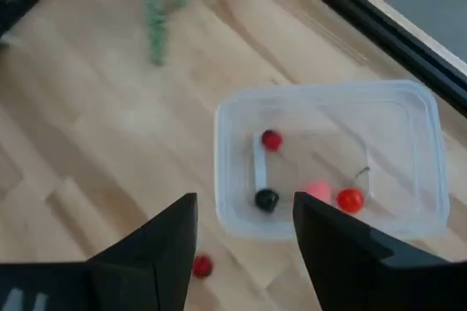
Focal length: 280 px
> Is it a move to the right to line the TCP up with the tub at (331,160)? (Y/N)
Y.
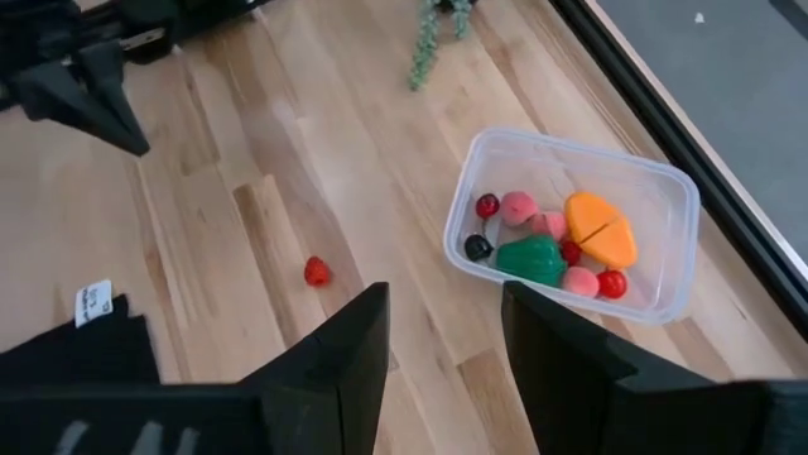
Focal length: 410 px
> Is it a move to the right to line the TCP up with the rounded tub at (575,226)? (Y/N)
Y.
